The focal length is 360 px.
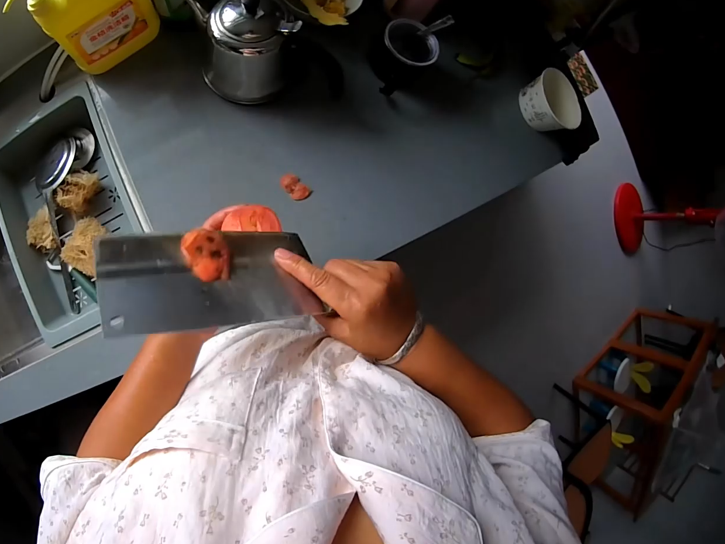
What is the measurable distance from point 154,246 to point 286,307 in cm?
11.8

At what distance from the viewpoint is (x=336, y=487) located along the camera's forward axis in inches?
7.47

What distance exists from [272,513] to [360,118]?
0.52 meters

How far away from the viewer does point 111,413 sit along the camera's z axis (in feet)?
0.92

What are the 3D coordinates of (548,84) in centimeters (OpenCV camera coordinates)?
(36.7, -32.7, 53.8)

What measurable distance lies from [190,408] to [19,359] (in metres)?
0.48

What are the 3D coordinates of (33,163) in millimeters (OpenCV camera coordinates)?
(-579, -204, 426)

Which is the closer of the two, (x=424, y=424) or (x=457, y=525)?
(x=457, y=525)

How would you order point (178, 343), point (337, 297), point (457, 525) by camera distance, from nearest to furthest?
point (457, 525) → point (337, 297) → point (178, 343)

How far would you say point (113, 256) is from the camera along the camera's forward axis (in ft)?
0.72

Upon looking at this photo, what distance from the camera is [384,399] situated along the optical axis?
10.75 inches

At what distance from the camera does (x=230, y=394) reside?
23.3 centimetres

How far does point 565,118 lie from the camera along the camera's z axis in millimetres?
560

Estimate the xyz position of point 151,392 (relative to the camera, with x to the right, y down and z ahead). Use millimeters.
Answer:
(-206, 125, 304)

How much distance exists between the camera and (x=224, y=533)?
14.4 cm

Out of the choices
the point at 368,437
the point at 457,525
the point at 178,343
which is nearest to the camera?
the point at 457,525

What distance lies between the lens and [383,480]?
0.605ft

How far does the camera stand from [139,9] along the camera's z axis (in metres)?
0.33

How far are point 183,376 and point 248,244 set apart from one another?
164 mm

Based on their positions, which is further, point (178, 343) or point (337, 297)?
point (178, 343)

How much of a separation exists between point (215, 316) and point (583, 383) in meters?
2.31

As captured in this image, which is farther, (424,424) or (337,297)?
(337,297)

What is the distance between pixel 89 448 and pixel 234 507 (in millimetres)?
235
